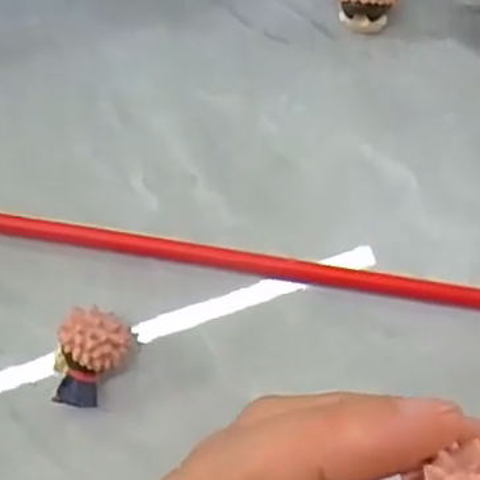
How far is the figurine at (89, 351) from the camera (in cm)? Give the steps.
Edges: (93, 306), (93, 407)
Real size ~ 3.1 cm
Size in pixels = 407 - 306 = 101 px
Focal length ~ 830 px
Distance = focal length * real size / size in pixels = 830 * 3.1 / 101 = 25.5 cm
